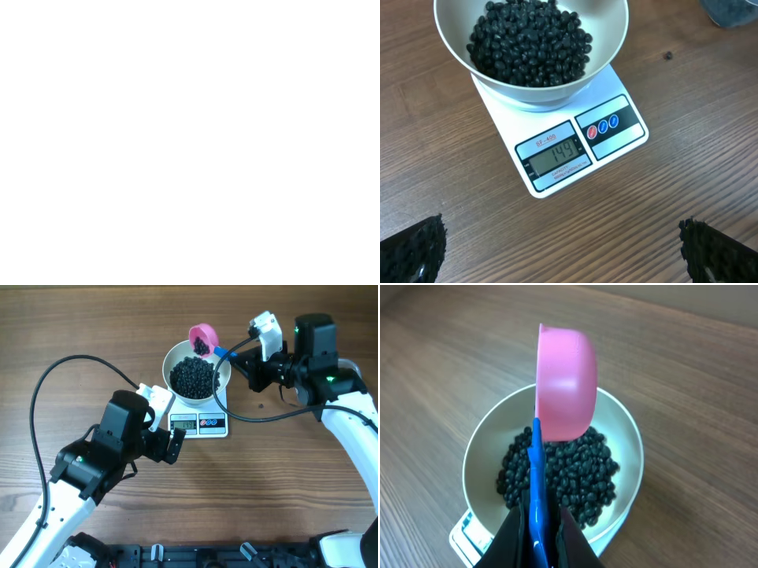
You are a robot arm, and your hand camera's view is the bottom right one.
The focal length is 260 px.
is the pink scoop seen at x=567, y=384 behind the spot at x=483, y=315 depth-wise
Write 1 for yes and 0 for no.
0

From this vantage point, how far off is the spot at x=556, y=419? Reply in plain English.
The range from the camera to the spot at x=556, y=419 is 14.2 centimetres.

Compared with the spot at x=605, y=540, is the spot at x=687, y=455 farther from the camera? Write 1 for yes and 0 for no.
1

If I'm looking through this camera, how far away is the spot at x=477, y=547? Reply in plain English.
Looking through the camera, the spot at x=477, y=547 is about 28.6 centimetres away.

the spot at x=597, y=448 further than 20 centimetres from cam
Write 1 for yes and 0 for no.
1

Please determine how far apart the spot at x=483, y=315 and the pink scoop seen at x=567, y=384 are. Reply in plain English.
The straight-line distance between the spot at x=483, y=315 and the pink scoop seen at x=567, y=384 is 49.3 centimetres.

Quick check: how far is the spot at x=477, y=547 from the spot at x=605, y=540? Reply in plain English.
The direct distance between the spot at x=477, y=547 and the spot at x=605, y=540 works out to 14.6 centimetres.

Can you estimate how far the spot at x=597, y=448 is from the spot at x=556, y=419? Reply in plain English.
The direct distance between the spot at x=556, y=419 and the spot at x=597, y=448 works out to 14.4 centimetres.

